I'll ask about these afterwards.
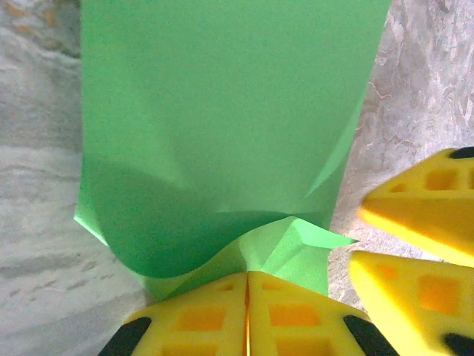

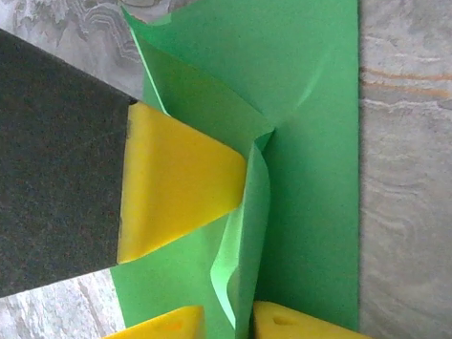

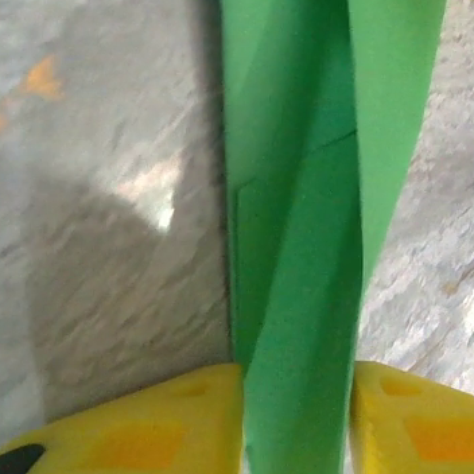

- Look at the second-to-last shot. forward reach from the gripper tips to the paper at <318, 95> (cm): 2.9
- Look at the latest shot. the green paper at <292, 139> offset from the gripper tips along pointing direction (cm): 1.3
